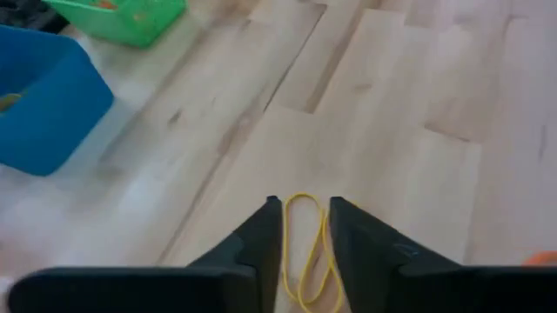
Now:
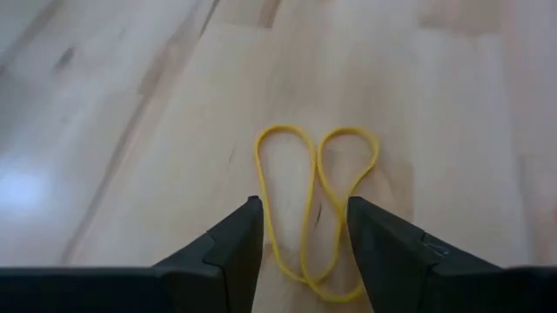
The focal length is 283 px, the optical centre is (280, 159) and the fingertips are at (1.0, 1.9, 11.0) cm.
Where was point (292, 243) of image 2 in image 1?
[297, 274]
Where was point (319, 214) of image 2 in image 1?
[317, 260]
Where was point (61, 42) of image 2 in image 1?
[173, 105]
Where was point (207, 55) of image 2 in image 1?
[265, 129]
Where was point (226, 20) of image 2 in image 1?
[282, 104]
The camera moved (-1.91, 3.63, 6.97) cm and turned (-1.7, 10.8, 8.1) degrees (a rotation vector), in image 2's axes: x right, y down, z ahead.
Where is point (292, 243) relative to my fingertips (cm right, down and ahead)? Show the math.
Same point in image 1: (297, 274)
Lens distortion: small
With the camera's turn undone = (297, 274) rotated by (1.7, -10.8, -8.1) degrees = (259, 265)
Parallax in x = 259 - 292 = -33 px
Pixels from centre = 259 - 280 = -21 px
Depth = (focal length * move right - pixels from centre * move ahead) / parallax = (283 * (-1.91) - (-21) * 6.97) / (-33) = (-540.53 - (-146.37)) / (-33) = -394.16 / (-33) = 11.9 cm
Right of the camera = (x - centre x) * depth / focal length = (292 - 280) * 11.9 / 283 = 0.5 cm
Down from the camera = (y - centre y) * depth / focal length = (243 - 159) * 11.9 / 283 = 3.5 cm
Offset = (right, down, depth) - fingertips = (0.5, 3.5, 11.9) - (1.0, 1.9, 11.0) = (-0.5, 1.6, 0.9) cm
Between the fingers? no
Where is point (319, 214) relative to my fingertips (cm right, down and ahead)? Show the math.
Same point in image 1: (317, 260)
Lens distortion: small
With the camera's turn undone = (317, 260) rotated by (1.7, -10.8, -8.1) degrees = (276, 247)
Parallax in x = 276 - 319 = -43 px
Pixels from centre = 276 - 280 = -4 px
Depth = (focal length * move right - pixels from centre * move ahead) / parallax = (283 * (-1.91) - (-4) * 6.97) / (-43) = (-540.53 - (-27.88)) / (-43) = -512.65 / (-43) = 11.9 cm
Right of the camera = (x - centre x) * depth / focal length = (319 - 280) * 11.9 / 283 = 1.6 cm
Down from the camera = (y - centre y) * depth / focal length = (214 - 159) * 11.9 / 283 = 2.3 cm
Offset = (right, down, depth) - fingertips = (1.6, 2.3, 11.9) - (1.0, 1.9, 11.0) = (0.6, 0.4, 0.9) cm
Between the fingers? maybe
